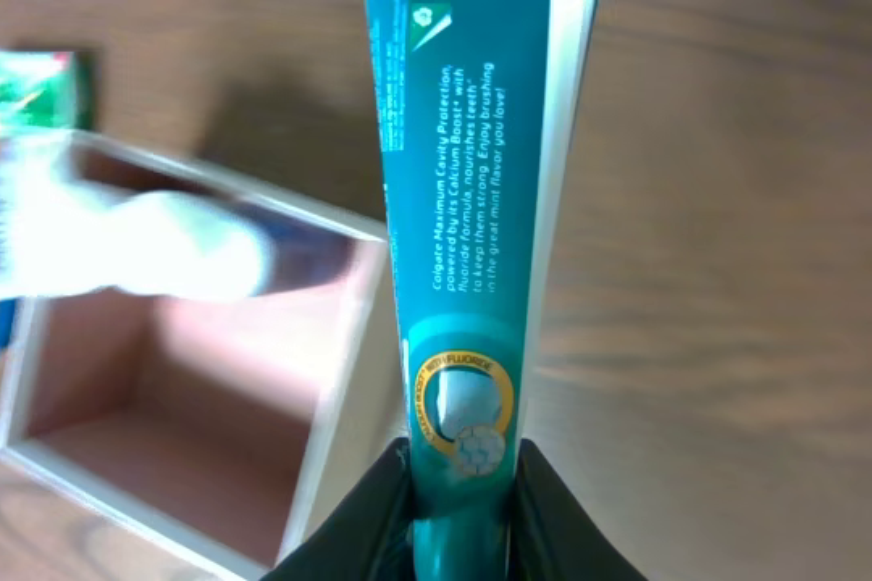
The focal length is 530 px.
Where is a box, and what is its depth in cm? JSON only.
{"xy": [196, 413], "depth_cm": 37.0}
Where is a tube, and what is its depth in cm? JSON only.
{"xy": [483, 199], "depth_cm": 6.2}
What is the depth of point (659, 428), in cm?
29.6
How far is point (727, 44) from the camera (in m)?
0.27
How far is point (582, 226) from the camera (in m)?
0.30
